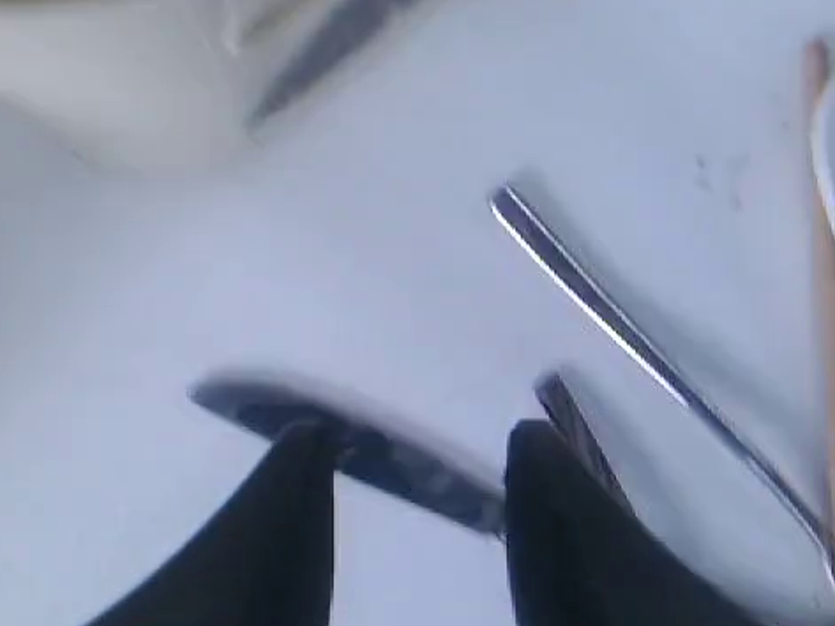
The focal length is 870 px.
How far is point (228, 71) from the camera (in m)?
0.187
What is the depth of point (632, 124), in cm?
28.7
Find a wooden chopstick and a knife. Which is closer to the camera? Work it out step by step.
Wooden chopstick: pixel (818, 60), depth ~ 29.3 cm
Knife: pixel (394, 462), depth ~ 25.6 cm
Depths: 25.6 < 29.3
Answer: knife
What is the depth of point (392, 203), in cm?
27.4
